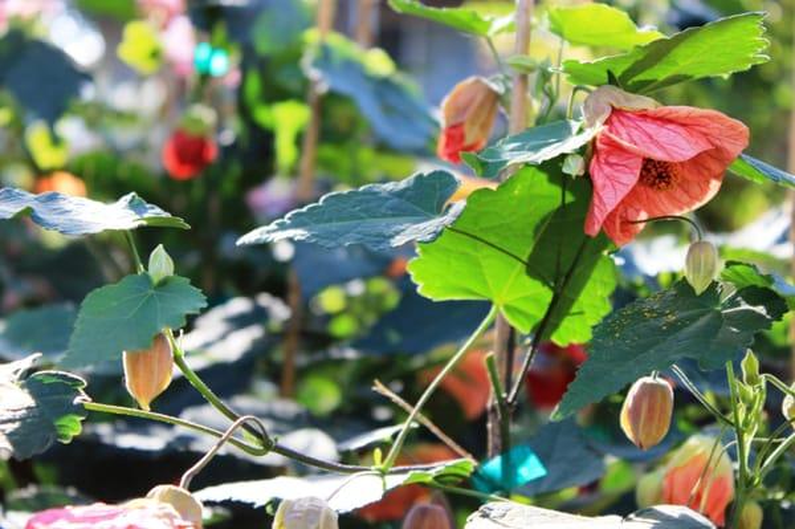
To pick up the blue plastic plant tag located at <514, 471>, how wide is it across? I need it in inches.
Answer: 0.5 inches
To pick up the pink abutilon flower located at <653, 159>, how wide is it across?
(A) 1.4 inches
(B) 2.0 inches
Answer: (B) 2.0 inches
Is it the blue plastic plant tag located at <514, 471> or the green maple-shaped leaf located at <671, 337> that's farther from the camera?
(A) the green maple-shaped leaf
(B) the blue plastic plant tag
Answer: (B) the blue plastic plant tag
